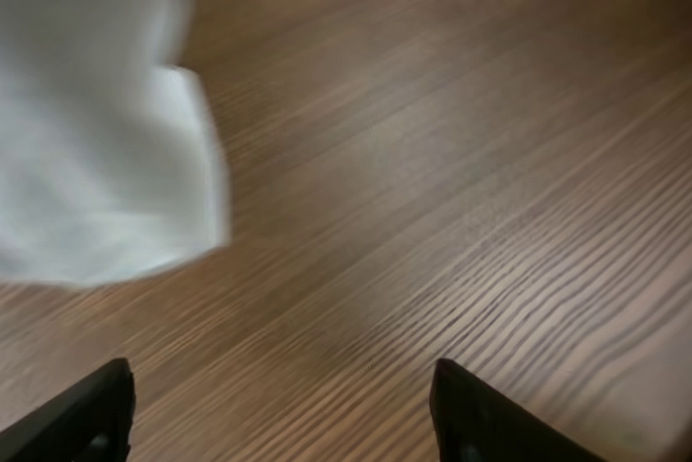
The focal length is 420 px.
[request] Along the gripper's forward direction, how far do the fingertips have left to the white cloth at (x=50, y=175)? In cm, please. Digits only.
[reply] 12.0
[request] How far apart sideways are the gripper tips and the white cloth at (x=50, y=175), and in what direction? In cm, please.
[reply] left 11.3
